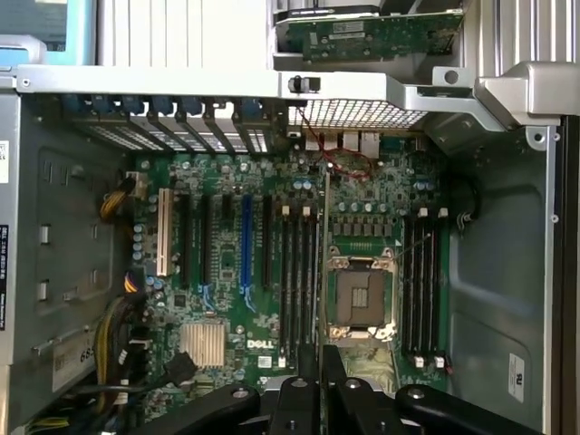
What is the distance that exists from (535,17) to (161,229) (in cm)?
46.1

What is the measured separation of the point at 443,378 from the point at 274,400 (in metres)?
0.331

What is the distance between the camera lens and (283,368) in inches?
14.27

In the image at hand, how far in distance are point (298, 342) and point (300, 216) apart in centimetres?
12.7

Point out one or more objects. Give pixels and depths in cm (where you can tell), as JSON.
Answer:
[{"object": "CPU socket", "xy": [357, 300], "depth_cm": 36.3}, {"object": "ram", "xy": [323, 263]}]

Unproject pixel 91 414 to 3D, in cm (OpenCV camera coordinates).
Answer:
(-16.4, 16.1, 29.4)

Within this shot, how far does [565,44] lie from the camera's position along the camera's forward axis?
389 millimetres

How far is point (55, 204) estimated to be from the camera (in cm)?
25.1

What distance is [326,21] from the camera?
304mm

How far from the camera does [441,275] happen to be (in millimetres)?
364

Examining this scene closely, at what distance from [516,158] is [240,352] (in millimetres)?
299

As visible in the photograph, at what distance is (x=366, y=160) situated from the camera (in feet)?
1.200

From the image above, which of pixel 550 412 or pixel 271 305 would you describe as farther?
pixel 271 305

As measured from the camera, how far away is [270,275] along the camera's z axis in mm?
361

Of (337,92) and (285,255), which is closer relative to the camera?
(337,92)

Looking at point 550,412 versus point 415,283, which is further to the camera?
point 415,283

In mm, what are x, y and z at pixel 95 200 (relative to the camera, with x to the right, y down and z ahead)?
(-166, -18, 305)

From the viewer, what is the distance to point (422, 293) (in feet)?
1.193
